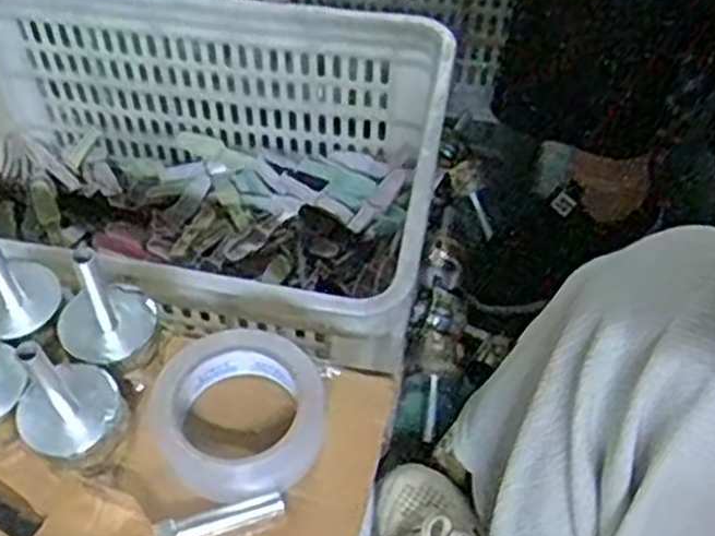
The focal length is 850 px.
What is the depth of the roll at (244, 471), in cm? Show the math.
Edge pixels: (143, 417), (325, 416)
Real span ≈ 11.3 cm
Span in the image = sqrt((325 - 143)^2 + (417 - 416)^2) = 182 px
Depth = focal length * real span / span in the image = 850 * 11.3 / 182 = 52.8 cm
